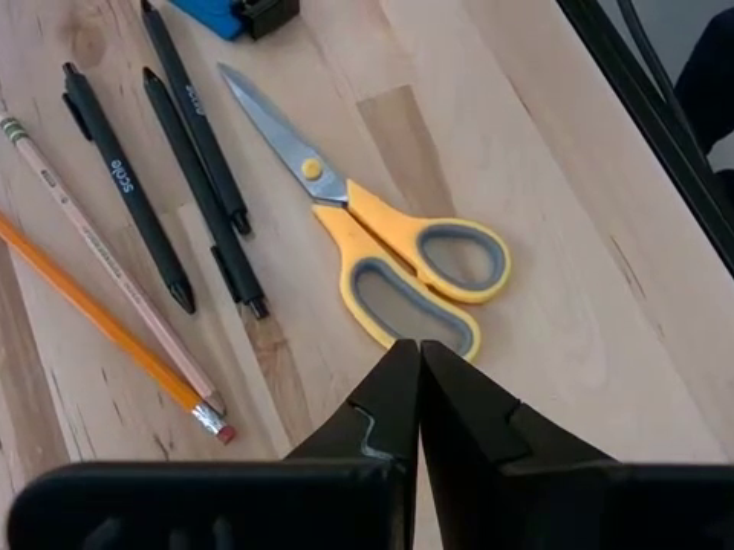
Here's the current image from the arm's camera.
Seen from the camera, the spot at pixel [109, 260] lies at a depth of 9.2 in.
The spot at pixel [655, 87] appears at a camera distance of 10.4 in.
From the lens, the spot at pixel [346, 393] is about 8.8 in away.
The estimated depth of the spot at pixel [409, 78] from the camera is 10.5 in.
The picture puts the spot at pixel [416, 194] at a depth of 9.8 in.
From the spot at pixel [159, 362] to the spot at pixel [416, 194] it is 5.7 in.
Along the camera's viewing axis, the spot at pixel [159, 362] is 8.8 in out.
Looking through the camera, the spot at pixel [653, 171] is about 10.0 in away.
